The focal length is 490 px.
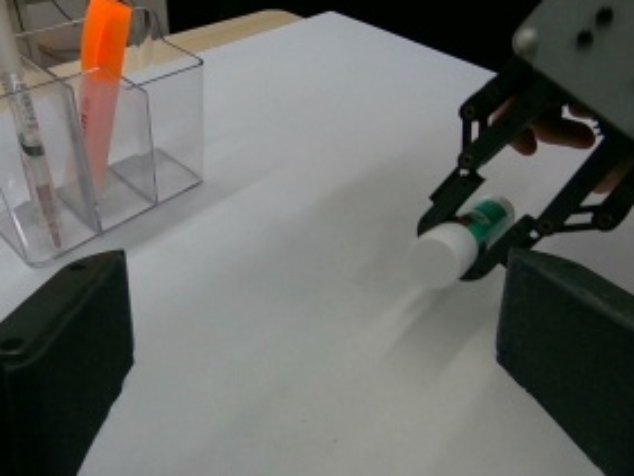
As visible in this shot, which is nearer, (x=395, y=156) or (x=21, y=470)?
(x=21, y=470)

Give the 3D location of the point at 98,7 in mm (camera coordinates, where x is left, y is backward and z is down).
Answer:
(114, -247, -120)

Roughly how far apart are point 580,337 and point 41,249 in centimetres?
26.0

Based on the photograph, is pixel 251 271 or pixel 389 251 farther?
pixel 389 251

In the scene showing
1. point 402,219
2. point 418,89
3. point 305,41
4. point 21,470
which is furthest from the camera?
point 305,41

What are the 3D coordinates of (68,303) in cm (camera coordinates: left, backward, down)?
(3.9, -7.4, 1.0)

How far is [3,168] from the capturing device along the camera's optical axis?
0.706 ft

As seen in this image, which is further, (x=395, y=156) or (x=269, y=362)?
(x=395, y=156)

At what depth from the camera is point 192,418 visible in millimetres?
212

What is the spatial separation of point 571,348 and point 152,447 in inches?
6.89

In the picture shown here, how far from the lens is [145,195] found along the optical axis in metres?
0.298

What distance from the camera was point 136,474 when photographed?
191 millimetres

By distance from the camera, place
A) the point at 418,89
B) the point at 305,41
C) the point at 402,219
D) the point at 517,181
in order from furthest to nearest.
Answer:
1. the point at 305,41
2. the point at 418,89
3. the point at 517,181
4. the point at 402,219

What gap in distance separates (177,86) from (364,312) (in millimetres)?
165

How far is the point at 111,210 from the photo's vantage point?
0.282 m

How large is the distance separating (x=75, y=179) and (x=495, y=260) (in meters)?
0.217

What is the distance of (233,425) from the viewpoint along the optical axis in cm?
21.3

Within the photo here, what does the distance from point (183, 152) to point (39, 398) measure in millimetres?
259

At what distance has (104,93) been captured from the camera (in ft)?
0.784

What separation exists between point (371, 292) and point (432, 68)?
1.172 feet

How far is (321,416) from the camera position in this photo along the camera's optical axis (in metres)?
0.223

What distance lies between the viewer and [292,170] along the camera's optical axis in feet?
1.200

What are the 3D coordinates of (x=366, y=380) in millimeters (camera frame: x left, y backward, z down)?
(-24, -241, 69)
